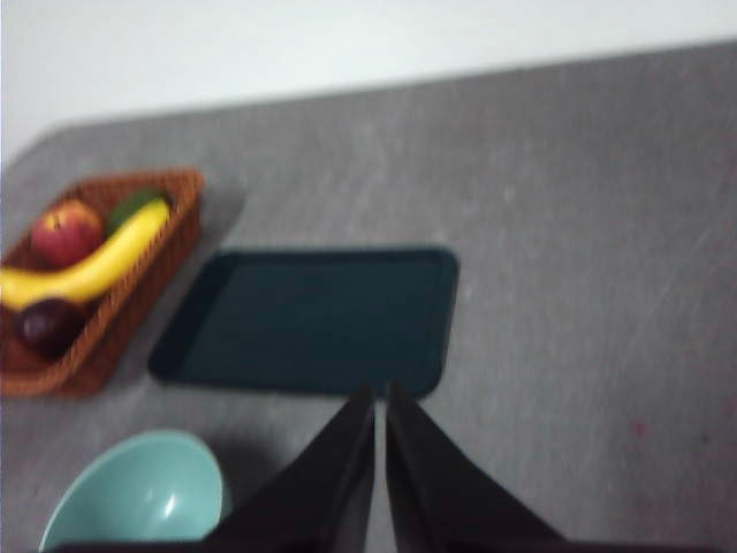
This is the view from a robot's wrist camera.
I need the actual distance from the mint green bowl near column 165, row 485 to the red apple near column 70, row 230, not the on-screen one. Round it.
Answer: Somewhere around 31 cm.
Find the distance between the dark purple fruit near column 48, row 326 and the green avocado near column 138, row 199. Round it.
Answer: Somewhere around 17 cm.
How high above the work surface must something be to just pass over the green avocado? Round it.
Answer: Its top is 6 cm up.
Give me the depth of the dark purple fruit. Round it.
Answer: About 46 cm from the camera.
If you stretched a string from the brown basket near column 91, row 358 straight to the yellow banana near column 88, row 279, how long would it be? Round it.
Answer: About 10 cm apart.
